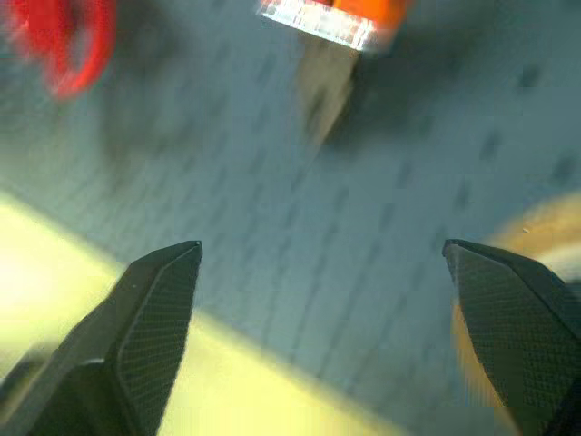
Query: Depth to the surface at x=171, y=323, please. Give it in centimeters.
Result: 8
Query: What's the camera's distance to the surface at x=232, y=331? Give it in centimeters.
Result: 29
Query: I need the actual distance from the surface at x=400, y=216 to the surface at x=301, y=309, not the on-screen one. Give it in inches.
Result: 5
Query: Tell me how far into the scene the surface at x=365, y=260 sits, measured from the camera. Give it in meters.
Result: 0.20
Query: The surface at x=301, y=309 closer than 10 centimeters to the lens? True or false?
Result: false
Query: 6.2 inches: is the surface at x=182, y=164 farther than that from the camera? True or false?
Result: true
